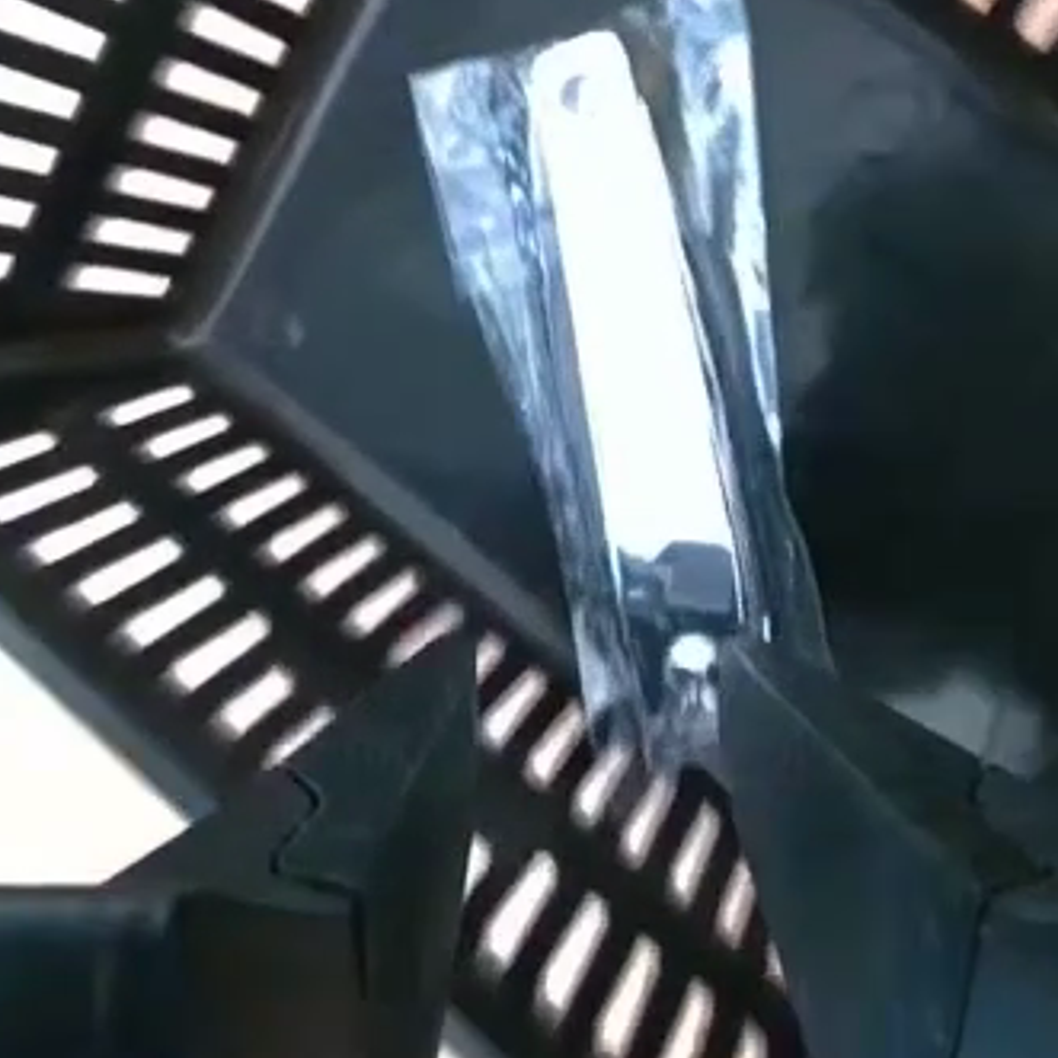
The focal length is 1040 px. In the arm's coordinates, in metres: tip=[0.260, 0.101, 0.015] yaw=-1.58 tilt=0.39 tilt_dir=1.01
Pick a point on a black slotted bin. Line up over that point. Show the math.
Black slotted bin: at (119, 410)
Where the gripper would land: (633, 659)
Gap right in the image ≈ -0.065 m
Gap up in the image ≈ 0.029 m
Image right, in the arm's axes = (cos(yaw), sin(yaw)) = (cos(-1.58), sin(-1.58)) = (-0.009, -1.000)
Image up, in the arm's axes = (-sin(yaw), cos(yaw)) = (1.000, -0.009)
Move = gap right * image right + gap up * image up = -0.065 * (-0.009, -1.000) + 0.029 * (1.000, -0.009) = (0.030, 0.065) m
New position = tip + move = (0.260, 0.101) + (0.030, 0.065) = (0.290, 0.166) m
Distance to move = sqrt(0.030^2 + 0.065^2) = 0.072 m
Lined up to begin with (within 0.02 m)? 0.072 >= 0.02, so no
